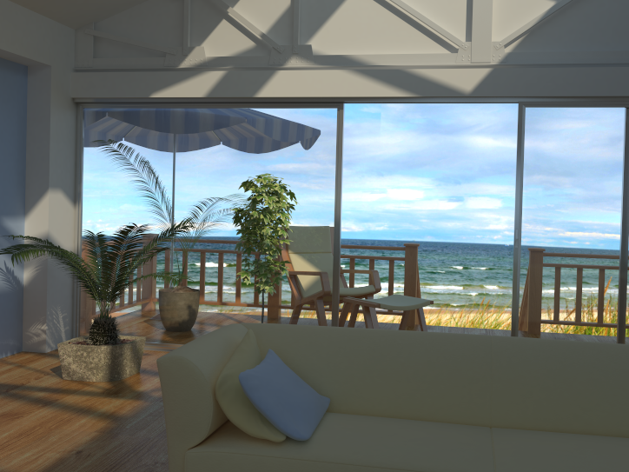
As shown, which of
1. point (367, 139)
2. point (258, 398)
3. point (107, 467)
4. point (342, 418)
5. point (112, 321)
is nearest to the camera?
point (258, 398)

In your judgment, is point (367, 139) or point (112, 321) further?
point (367, 139)

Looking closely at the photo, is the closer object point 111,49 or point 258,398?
point 258,398

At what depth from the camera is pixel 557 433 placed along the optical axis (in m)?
3.04

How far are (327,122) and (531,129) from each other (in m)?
1.49

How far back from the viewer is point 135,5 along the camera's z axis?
6.09 meters

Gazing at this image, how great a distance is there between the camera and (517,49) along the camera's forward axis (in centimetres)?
553

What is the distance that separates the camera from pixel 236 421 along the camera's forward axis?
2.78 m

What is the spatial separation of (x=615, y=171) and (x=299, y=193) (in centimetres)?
228

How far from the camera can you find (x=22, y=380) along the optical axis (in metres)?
5.04

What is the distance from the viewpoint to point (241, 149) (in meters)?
5.99

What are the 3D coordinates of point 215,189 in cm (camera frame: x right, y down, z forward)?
(-78, -37, 604)

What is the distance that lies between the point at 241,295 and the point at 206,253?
0.44 m

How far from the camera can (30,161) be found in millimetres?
5882

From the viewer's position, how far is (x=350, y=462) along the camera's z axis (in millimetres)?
2666

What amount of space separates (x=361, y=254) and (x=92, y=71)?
681 cm

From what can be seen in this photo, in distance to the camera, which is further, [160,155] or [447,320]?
[447,320]

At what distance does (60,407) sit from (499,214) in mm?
8821

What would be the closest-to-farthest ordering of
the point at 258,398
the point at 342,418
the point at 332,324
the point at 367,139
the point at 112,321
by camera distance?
the point at 258,398, the point at 342,418, the point at 112,321, the point at 332,324, the point at 367,139

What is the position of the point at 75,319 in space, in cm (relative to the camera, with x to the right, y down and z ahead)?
(-196, 68, 630)

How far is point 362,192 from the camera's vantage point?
12238 mm

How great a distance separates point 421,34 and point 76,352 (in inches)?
130

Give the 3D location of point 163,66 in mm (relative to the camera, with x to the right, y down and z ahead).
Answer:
(-1186, -1333, 6011)
